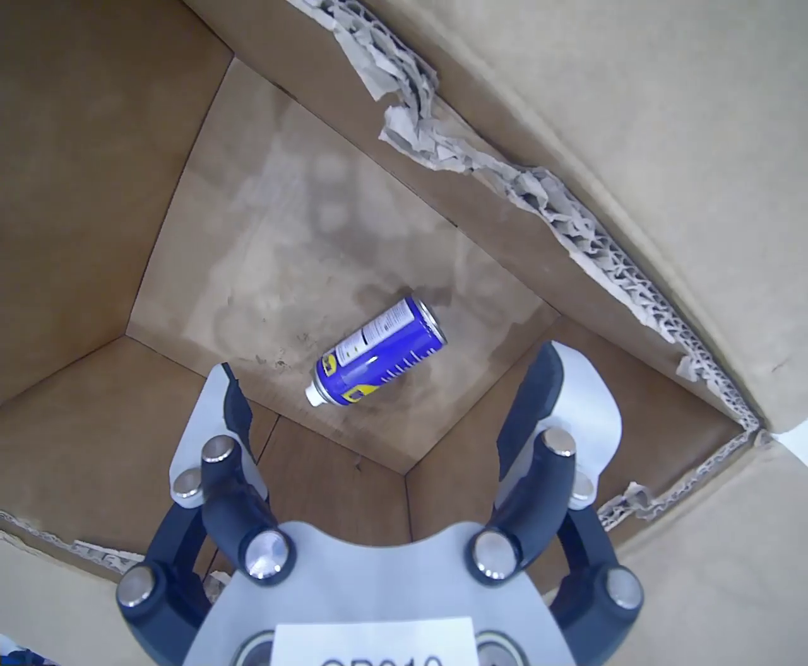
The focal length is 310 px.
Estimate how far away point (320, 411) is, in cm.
28.7
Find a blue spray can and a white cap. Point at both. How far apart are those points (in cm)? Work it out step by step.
Blue spray can: at (405, 333), depth ≈ 21.5 cm
White cap: at (312, 394), depth ≈ 24.3 cm
Gap in the image plane ≈ 8.7 cm
Depth gap = 24.3 − 21.5 = 2.8 cm
Straight-line distance = √(gap in the image plane² + depth gap²) = √(8.7² + 2.8²) = 9.1 cm
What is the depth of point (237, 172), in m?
0.21
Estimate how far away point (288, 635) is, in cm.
5.1
